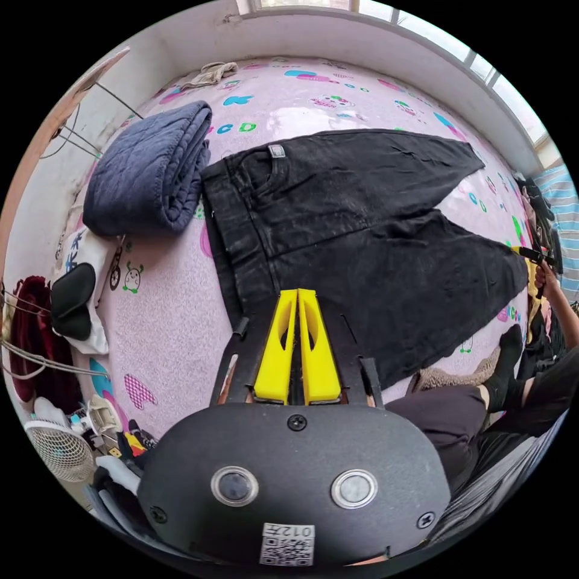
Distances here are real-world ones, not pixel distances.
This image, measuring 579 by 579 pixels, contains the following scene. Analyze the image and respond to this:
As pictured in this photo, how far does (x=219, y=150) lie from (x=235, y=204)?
18.0 centimetres

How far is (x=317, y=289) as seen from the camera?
0.720 ft

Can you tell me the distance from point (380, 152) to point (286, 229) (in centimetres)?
28.0

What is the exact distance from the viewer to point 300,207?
23.5 centimetres

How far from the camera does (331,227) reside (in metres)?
0.23

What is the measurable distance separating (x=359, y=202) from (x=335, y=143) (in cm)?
15.4

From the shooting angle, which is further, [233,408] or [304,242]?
[304,242]

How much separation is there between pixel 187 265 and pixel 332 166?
29.5cm

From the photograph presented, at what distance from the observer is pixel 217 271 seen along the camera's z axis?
0.767 ft

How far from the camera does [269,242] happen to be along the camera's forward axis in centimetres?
23.0

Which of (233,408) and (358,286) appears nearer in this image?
(233,408)

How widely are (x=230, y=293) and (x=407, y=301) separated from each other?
0.26m

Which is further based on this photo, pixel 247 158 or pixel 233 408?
pixel 247 158

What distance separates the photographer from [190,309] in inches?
9.13

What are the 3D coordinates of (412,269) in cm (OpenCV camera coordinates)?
(19.2, -3.8, 22.4)

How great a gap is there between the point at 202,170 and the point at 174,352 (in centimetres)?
32.0

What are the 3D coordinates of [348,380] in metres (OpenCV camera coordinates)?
(0.024, 0.037, 0.064)

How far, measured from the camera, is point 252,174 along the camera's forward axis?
0.780ft

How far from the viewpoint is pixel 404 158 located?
0.818 ft

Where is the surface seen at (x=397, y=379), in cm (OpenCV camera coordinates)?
(16.4, 13.2, 21.1)

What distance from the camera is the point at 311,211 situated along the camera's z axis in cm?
23.4
